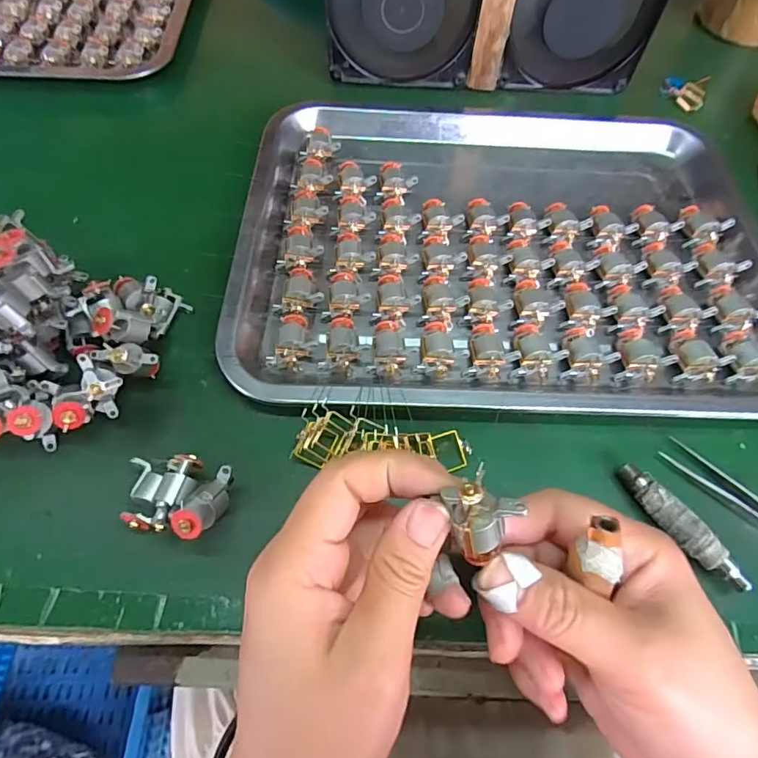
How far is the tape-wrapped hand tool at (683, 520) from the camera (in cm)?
24.7
